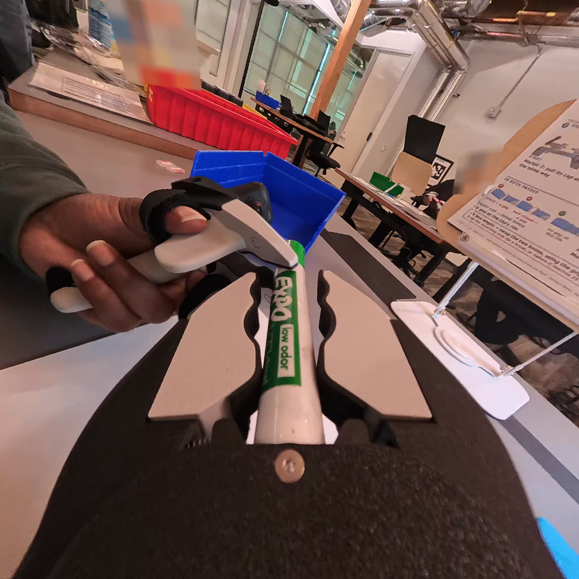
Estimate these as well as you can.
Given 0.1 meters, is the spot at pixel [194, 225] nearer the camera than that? nope
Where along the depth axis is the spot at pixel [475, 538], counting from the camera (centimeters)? 4.1
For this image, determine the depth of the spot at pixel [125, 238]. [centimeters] 16.0
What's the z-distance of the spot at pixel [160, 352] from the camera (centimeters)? 8.0
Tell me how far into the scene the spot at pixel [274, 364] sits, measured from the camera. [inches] 2.9
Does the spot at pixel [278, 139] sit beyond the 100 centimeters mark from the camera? nope
